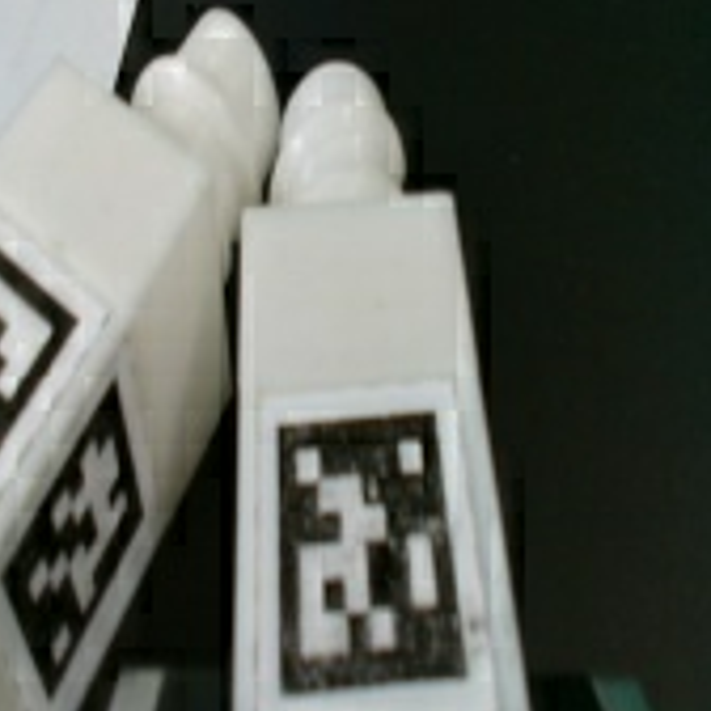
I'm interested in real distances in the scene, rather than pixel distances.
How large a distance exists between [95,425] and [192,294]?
0.02 m

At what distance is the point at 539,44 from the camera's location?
0.498 ft

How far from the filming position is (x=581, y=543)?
104mm

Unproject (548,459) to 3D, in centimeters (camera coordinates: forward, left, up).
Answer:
(11.0, -3.1, -0.9)

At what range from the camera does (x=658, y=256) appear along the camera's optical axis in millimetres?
129

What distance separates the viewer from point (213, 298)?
95 mm

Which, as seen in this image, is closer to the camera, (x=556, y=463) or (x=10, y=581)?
(x=10, y=581)

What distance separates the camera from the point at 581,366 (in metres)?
0.12

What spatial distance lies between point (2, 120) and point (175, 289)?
68 mm

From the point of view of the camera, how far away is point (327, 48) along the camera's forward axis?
0.481ft

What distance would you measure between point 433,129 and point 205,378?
0.06m

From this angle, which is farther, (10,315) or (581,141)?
(581,141)

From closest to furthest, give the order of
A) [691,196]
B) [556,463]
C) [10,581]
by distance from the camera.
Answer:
[10,581] → [556,463] → [691,196]

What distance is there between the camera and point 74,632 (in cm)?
8.1

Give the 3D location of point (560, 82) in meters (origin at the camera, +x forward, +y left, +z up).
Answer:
(0.147, -0.044, 0.033)

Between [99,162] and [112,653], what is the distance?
0.123 ft

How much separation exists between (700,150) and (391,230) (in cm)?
8.5

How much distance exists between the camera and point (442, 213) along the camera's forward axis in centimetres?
9.1

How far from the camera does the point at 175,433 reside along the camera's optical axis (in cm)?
9.3

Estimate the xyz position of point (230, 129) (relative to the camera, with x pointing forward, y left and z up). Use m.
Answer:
(0.106, 0.020, 0.020)

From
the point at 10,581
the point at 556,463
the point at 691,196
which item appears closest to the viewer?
the point at 10,581

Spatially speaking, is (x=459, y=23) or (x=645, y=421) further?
(x=459, y=23)
